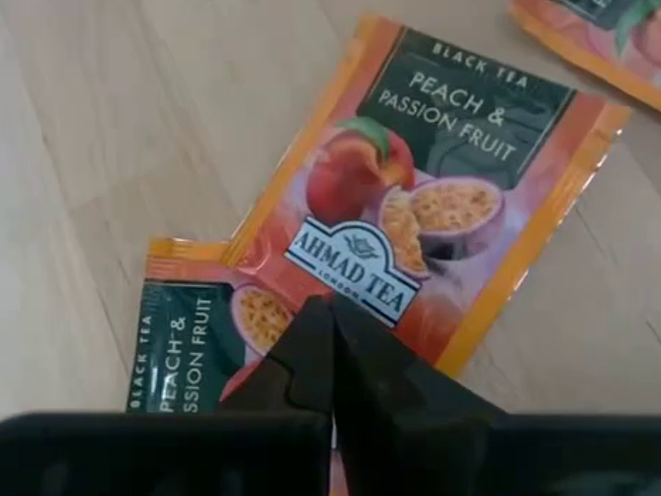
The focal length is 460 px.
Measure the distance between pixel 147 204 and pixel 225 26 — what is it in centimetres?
5.8

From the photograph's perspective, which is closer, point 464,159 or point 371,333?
point 371,333

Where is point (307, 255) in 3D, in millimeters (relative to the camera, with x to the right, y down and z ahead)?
(-6, 2, 113)

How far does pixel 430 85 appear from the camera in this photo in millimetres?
112

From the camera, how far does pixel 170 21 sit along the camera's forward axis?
0.449 feet

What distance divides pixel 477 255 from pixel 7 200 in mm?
136

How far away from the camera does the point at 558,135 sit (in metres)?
0.104

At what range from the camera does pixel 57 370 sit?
4.82 inches

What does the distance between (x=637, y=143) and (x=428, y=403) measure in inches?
3.65

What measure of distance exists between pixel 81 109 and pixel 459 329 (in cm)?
12.6

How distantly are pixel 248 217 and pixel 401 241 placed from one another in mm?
41

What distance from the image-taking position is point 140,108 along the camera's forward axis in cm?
13.3

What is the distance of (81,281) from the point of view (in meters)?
0.126

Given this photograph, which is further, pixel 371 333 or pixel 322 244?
pixel 322 244

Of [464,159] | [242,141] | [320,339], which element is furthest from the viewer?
[242,141]

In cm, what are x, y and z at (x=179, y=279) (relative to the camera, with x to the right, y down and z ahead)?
(-4.0, 0.8, 11.9)

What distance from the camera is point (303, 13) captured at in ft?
0.434

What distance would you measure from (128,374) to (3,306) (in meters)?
0.046

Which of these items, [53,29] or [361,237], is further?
[53,29]

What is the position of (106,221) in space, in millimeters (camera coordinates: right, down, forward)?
(-65, -8, 128)

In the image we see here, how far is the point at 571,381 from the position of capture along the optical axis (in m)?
0.110

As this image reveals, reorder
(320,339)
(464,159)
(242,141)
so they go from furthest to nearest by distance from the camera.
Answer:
(242,141) → (464,159) → (320,339)

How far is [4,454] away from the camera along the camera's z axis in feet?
0.108
